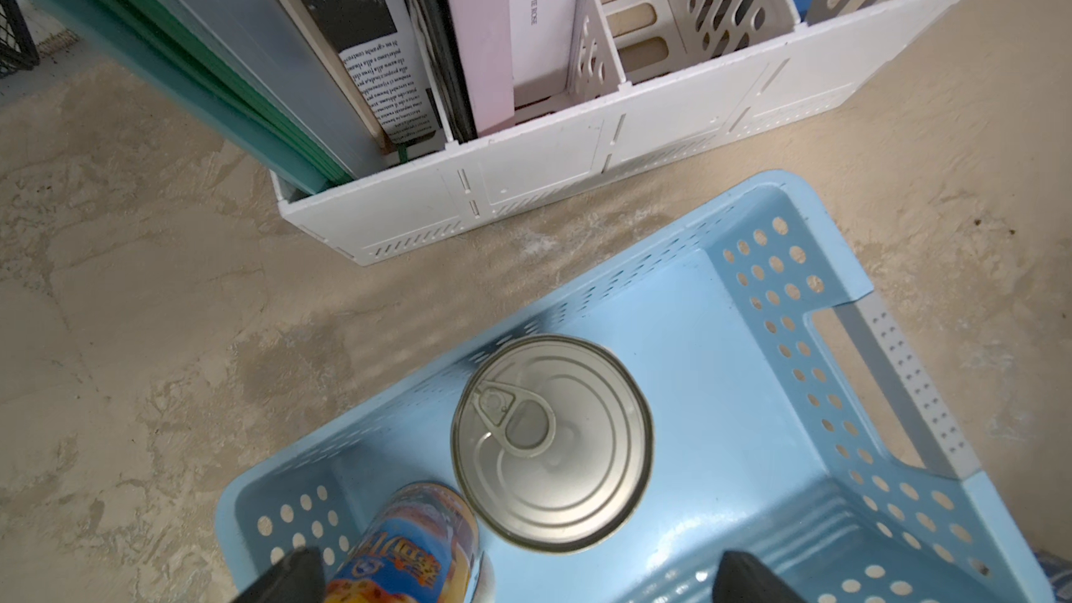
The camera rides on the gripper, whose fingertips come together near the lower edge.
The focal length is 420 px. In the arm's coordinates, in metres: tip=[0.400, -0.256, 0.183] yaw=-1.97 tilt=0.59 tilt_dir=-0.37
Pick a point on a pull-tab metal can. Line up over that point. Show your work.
Pull-tab metal can: at (549, 440)
Where the gripper would land: (529, 507)
Gap right in the image ≈ 0.008 m
Gap up in the image ≈ 0.023 m
Image right, in the arm's axes = (cos(yaw), sin(yaw)) = (cos(-1.97), sin(-1.97)) = (-0.389, -0.921)
Image up, in the arm's axes = (-sin(yaw), cos(yaw)) = (0.921, -0.389)
Move = gap right * image right + gap up * image up = 0.008 * (-0.389, -0.921) + 0.023 * (0.921, -0.389) = (0.018, -0.016) m
Target = tip + move = (0.400, -0.256) + (0.018, -0.016) = (0.418, -0.272) m
Distance to move = sqrt(0.018^2 + (-0.016)^2) = 0.024 m
Lined up already (within 0.02 m)? 0.024 >= 0.02, so no
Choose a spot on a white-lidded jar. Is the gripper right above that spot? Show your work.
White-lidded jar: at (411, 554)
Where the gripper would land: (529, 507)
Gap right in the image ≈ -0.048 m
Gap up in the image ≈ -0.023 m
Image right, in the arm's axes = (cos(yaw), sin(yaw)) = (cos(-1.97), sin(-1.97)) = (-0.389, -0.921)
Image up, in the arm's axes = (-sin(yaw), cos(yaw)) = (0.921, -0.389)
Move = gap right * image right + gap up * image up = -0.048 * (-0.389, -0.921) + (-0.023) * (0.921, -0.389) = (-0.003, 0.053) m
Target = tip + move = (0.400, -0.256) + (-0.003, 0.053) = (0.397, -0.203) m
Distance to move = sqrt((-0.003)^2 + 0.053^2) = 0.053 m
Lined up (within 0.02 m)? 0.053 >= 0.02, so no
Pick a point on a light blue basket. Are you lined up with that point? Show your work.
Light blue basket: at (902, 393)
Where the gripper would land: (529, 507)
Gap right in the image ≈ 0.158 m
Gap up in the image ≈ 0.037 m
Image right, in the arm's axes = (cos(yaw), sin(yaw)) = (cos(-1.97), sin(-1.97)) = (-0.389, -0.921)
Image up, in the arm's axes = (-sin(yaw), cos(yaw)) = (0.921, -0.389)
Move = gap right * image right + gap up * image up = 0.158 * (-0.389, -0.921) + 0.037 * (0.921, -0.389) = (-0.027, -0.160) m
Target = tip + move = (0.400, -0.256) + (-0.027, -0.160) = (0.373, -0.416) m
Distance to move = sqrt((-0.027)^2 + (-0.160)^2) = 0.162 m
Lined up (within 0.02 m)? 0.162 >= 0.02, so no
